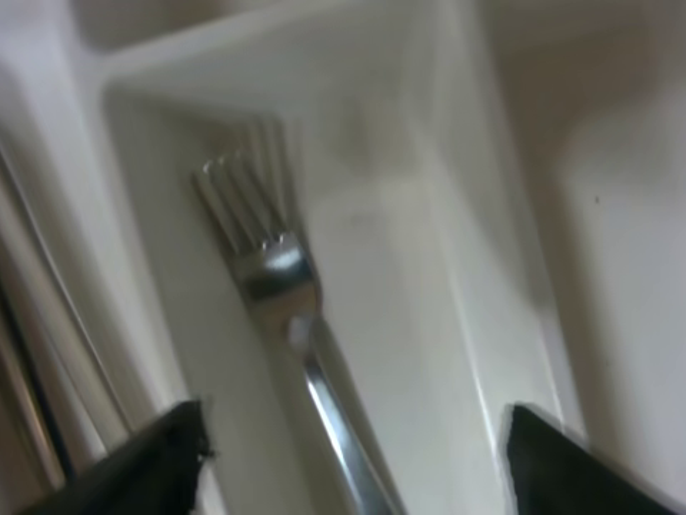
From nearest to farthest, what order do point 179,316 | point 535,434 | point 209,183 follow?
point 535,434, point 179,316, point 209,183

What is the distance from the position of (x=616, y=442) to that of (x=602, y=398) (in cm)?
1.8

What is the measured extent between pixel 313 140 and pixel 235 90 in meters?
0.034

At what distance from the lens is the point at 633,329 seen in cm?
16.8

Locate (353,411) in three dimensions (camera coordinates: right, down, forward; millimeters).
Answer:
(4, 58, 175)

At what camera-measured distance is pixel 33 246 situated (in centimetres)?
17.3

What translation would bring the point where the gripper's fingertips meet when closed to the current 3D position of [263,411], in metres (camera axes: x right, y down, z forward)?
(-0.029, 0.020, 0.069)

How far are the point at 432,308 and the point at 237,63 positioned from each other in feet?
0.343

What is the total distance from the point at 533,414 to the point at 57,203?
175 mm

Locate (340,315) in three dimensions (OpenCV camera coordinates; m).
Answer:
(-0.001, 0.021, 0.172)

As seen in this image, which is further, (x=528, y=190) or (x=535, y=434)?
(x=528, y=190)

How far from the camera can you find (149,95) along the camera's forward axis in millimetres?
133

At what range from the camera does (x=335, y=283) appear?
0.561 feet

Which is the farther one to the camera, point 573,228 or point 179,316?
point 573,228

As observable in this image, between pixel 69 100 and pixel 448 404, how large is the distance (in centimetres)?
18.0

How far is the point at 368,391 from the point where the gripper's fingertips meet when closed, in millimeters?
81

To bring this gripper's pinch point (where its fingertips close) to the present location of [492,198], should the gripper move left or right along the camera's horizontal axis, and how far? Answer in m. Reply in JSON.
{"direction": "right", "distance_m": 0.043}

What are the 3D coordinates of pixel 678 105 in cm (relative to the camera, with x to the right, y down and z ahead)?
(11.9, -5.4, 16.1)

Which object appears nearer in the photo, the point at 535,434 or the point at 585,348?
the point at 535,434

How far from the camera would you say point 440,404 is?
17.4cm

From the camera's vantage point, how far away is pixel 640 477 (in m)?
0.173

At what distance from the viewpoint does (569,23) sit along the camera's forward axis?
0.525 feet

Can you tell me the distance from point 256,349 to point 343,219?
5.7 cm

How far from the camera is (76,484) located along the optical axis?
6.2 cm

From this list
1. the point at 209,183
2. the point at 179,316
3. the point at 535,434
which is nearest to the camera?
the point at 535,434

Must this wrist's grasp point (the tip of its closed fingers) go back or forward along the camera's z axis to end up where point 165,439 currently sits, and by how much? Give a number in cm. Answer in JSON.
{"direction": "back", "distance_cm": 1.8}

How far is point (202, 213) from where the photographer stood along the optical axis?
15.6 cm
